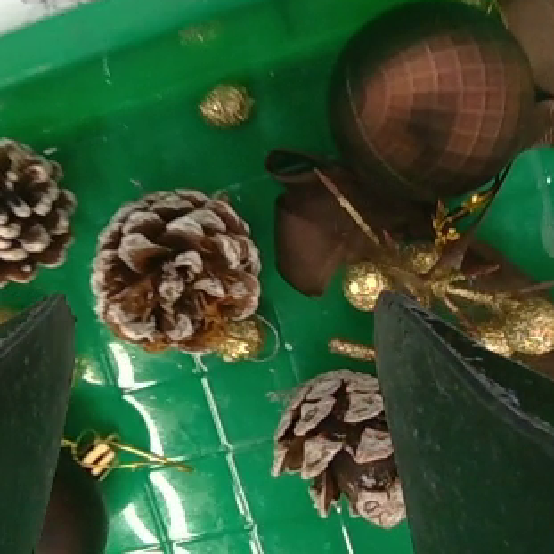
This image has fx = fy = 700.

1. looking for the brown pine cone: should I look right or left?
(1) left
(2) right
(1) left
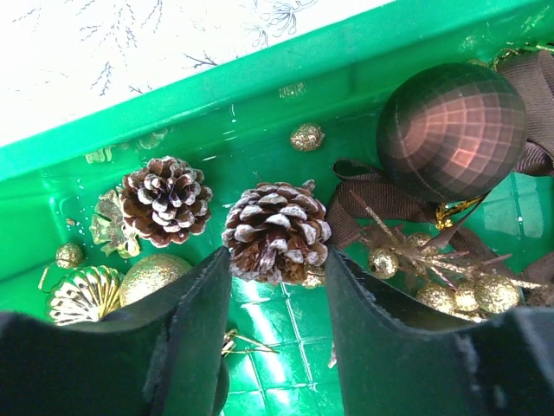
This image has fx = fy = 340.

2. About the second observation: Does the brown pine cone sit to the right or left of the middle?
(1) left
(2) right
(1) left
